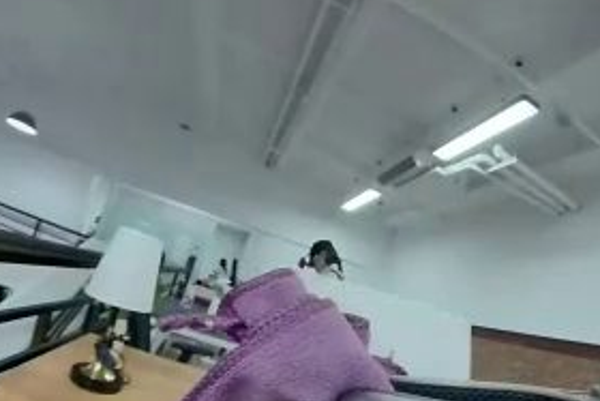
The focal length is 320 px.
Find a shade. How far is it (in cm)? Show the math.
Position in the image: (127, 275)
Endpoints: (101, 262), (157, 276)
Span in the image = sqrt((157 - 101)^2 + (276 - 262)^2) = 58 px
Actual span ≈ 13.1 cm
Depth = focal length * actual span / span in the image = 320 * 13.1 / 58 = 72.3 cm
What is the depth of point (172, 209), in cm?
635.5
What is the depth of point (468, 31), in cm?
219.0
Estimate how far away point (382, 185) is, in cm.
400.8
